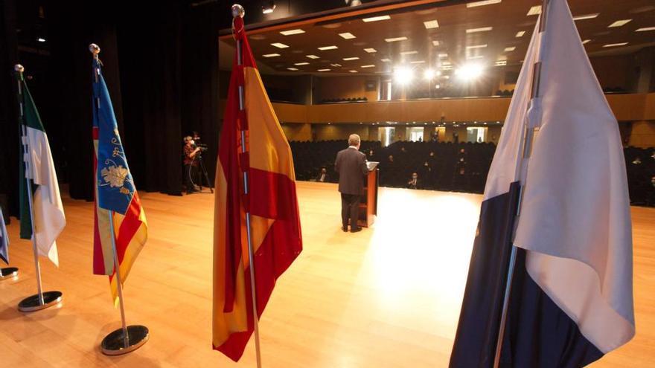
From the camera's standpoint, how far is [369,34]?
9.84m

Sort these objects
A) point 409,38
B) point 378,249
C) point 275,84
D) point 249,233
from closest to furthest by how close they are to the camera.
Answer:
point 249,233 < point 378,249 < point 409,38 < point 275,84

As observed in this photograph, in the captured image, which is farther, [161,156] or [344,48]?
[344,48]

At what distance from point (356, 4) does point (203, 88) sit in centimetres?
466

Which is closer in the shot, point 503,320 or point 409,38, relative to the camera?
point 503,320

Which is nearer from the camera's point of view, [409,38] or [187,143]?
[187,143]

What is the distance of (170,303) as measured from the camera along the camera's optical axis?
9.30 feet

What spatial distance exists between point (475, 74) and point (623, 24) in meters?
6.80

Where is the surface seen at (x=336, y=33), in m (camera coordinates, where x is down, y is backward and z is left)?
(-4.37, -9.72, -0.25)

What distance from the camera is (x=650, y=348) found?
2281 millimetres

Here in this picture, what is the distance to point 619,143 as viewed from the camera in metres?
0.98

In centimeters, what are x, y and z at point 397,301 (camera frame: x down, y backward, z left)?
(102, -291, -61)

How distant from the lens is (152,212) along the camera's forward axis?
20.1 ft

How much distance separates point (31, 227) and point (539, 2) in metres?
9.17

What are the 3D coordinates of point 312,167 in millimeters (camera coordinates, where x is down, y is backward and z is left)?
(-555, -11344, 492)

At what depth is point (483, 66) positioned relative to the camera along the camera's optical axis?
14.5 meters

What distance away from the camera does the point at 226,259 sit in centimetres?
171

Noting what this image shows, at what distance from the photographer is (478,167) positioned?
9227 millimetres

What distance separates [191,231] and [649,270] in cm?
571

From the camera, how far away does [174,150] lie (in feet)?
25.5

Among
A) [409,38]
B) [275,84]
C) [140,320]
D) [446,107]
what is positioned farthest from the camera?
[275,84]

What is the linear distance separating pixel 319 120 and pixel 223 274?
53.8ft

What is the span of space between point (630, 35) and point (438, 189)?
7861 mm
